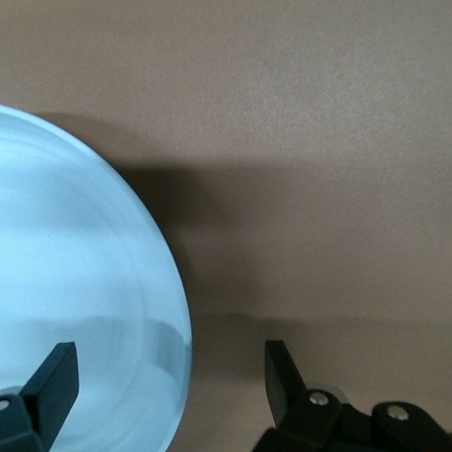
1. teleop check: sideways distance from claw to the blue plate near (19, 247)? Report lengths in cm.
Left: 7.6 centimetres.
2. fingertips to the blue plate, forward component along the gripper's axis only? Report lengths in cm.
3.2 centimetres.
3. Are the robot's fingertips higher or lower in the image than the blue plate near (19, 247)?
Lower.
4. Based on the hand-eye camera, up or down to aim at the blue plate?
Up.
